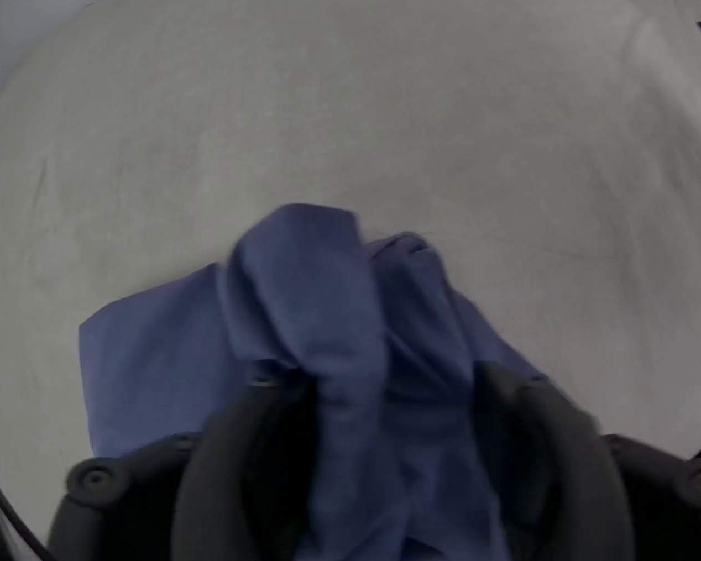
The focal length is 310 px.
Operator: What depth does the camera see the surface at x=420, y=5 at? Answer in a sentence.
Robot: The estimated depth of the surface at x=420, y=5 from the camera is 7.6 inches.
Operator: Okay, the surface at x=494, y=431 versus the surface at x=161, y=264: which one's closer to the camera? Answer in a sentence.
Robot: Checking the surface at x=494, y=431 against the surface at x=161, y=264, the one with less depth is the surface at x=494, y=431.
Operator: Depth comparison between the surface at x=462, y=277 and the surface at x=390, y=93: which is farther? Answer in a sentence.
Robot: Of the surface at x=462, y=277 and the surface at x=390, y=93, the camera is farther from the surface at x=390, y=93.
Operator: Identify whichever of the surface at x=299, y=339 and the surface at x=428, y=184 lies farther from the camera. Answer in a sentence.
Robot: In terms of distance to the camera, between the surface at x=299, y=339 and the surface at x=428, y=184 the larger belongs to the surface at x=428, y=184.
